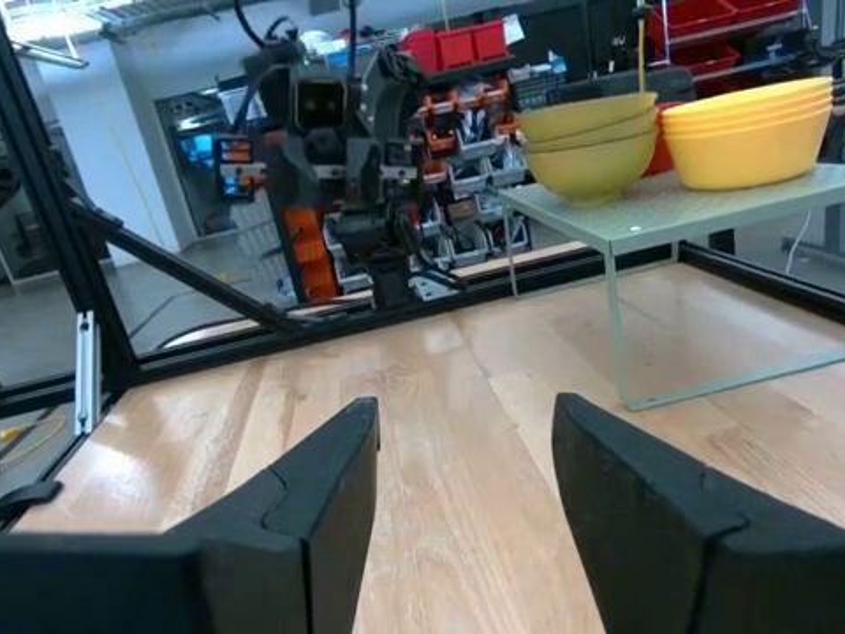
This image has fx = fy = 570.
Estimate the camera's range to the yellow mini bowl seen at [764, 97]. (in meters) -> 0.385
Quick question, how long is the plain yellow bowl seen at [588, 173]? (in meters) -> 0.093
